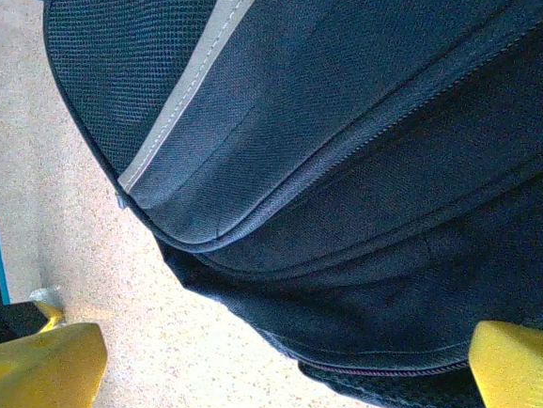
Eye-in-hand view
> From this vantage point, how far off is the spot at pixel (60, 33)? (in cm)
19.1cm.
> Say the depth of the spot at pixel (542, 352). (in cm)
7.0cm.
> whats closer to the camera the spot at pixel (439, 343) or the spot at pixel (108, 390)
The spot at pixel (439, 343).
> checking depth order, the spot at pixel (115, 261) or the spot at pixel (179, 129) nearer the camera?
The spot at pixel (179, 129).
> How far are the spot at pixel (542, 352) and the spot at pixel (115, 261) from each other? (in cm)
36.4cm.
> I'd like the distance from the camera to the spot at pixel (145, 74). (in cm)
15.4cm.
> Find the distance between the spot at pixel (108, 390) and the spot at pixel (60, 33). (in cm)
38.6cm.
